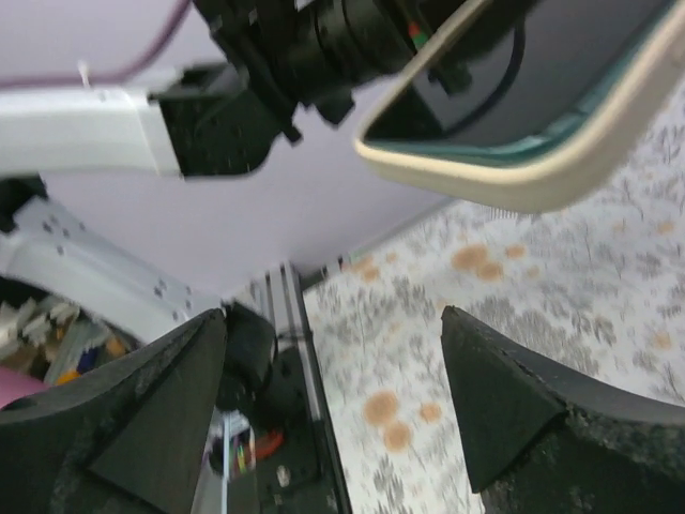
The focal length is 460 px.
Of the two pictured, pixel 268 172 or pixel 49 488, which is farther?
pixel 268 172

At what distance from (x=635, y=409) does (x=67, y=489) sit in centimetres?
8.3

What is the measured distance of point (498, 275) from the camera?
0.529m

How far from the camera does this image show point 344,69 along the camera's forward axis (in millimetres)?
245

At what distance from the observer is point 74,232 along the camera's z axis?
395 mm

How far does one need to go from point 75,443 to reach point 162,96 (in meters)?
0.249

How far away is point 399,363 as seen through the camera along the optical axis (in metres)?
0.505

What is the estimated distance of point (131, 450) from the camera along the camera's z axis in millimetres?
82

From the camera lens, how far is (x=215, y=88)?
268 millimetres

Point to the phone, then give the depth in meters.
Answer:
(539,75), 0.095 meters

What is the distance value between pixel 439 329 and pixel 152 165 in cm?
34.4

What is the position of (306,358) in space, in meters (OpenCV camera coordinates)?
(-0.045, 0.127, 0.580)

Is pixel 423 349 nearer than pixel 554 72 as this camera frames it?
No

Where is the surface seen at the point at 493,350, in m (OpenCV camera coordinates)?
(0.034, 0.021, 0.105)

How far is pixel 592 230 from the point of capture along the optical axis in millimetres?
511

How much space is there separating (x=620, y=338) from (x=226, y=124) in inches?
14.51

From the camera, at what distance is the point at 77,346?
3.196 ft

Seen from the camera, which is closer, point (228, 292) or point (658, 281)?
point (658, 281)
